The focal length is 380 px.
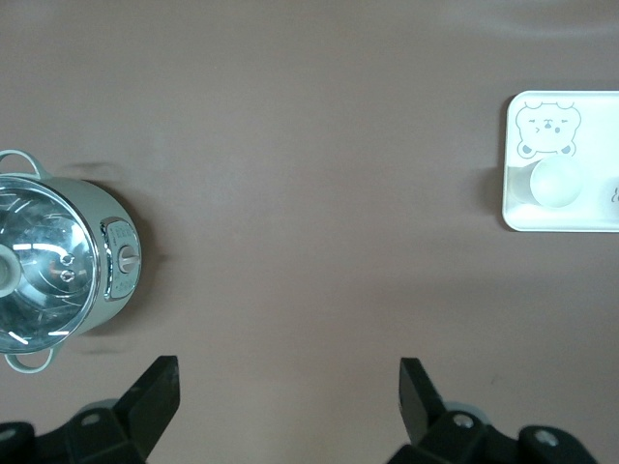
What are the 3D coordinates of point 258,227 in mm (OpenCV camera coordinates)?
(-89, -14, 619)

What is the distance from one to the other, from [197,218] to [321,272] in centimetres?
22.3

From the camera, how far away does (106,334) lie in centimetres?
64.0

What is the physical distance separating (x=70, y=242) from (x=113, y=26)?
1.153 ft

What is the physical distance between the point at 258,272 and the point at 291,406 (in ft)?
0.79

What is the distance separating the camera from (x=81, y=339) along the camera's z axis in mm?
642

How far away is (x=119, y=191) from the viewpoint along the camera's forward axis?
2.033 ft

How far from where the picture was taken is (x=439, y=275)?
61.9cm

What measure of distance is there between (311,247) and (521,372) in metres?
0.41

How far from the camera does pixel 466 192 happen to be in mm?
607

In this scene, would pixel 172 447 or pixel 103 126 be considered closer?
pixel 103 126

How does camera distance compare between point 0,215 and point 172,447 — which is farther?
point 172,447

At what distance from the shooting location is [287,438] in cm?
64.8

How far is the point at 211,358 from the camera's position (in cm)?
63.9

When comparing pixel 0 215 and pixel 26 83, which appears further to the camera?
pixel 26 83

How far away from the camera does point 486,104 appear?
595 mm

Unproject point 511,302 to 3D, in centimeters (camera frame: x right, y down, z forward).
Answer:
(33.0, 11.0, 62.0)

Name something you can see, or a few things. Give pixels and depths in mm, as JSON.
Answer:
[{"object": "tray", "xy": [541, 217], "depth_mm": 601}]
